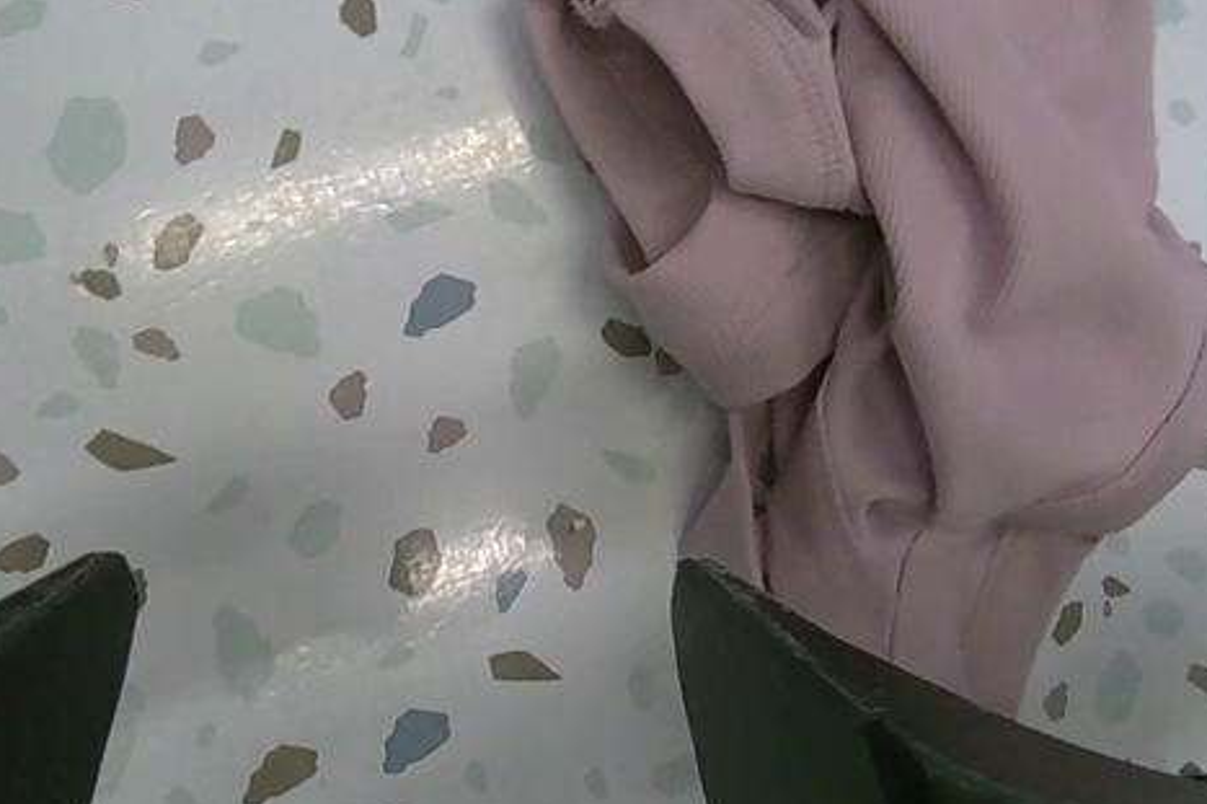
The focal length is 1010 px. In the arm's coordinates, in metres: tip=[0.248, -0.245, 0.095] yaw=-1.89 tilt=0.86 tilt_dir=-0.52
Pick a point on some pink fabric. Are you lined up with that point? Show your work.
Pink fabric: at (849, 89)
Spot straight below the gripper: (327, 519)
Offset right in the image ≈ 0.107 m
Offset up in the image ≈ 0.094 m
Image right, in the arm's axes = (cos(yaw), sin(yaw)) = (cos(-1.89), sin(-1.89)) = (-0.314, -0.949)
Image up, in the arm's axes = (-sin(yaw), cos(yaw)) = (0.949, -0.314)
Move = offset right · image right + offset up · image up = 0.107 · (-0.314, -0.949) + 0.094 · (0.949, -0.314) = (0.056, -0.131) m
Target = tip + move = (0.248, -0.245) + (0.056, -0.131) = (0.304, -0.376) m
Length of the move = √(0.056² + (-0.131)²) = 0.142 m
Lined up (within 0.02 m)? 0.142 ≥ 0.02, so no
